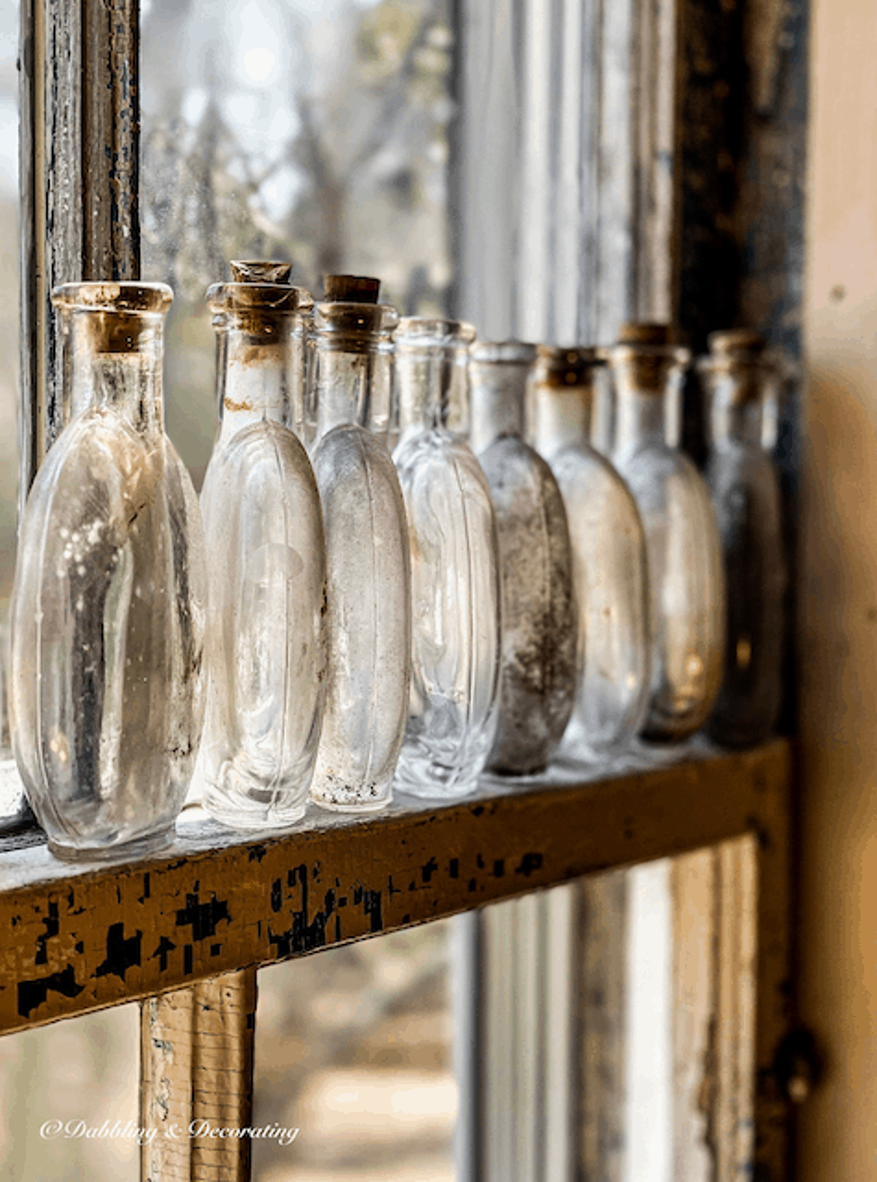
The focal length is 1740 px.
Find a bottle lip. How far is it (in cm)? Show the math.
Location: (113, 296)
Edges: (52, 294), (172, 298)
Span in pixels = sqrt((172 - 52)^2 + (298 - 294)^2) = 120 px
True span: about 3.1 cm
Distance = focal length * true span / span in pixels = 1740 * 3.1 / 120 = 45.0 cm
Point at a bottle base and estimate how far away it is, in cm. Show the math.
Location: (115, 850)
Edges: (54, 856), (172, 841)
Span in pixels = sqrt((172 - 54)^2 + (856 - 841)^2) = 119 px
True span: about 3.2 cm
Distance = focal length * true span / span in pixels = 1740 * 3.2 / 119 = 46.8 cm
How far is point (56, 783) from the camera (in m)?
0.45
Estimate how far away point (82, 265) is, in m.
0.52
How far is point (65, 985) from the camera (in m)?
0.45
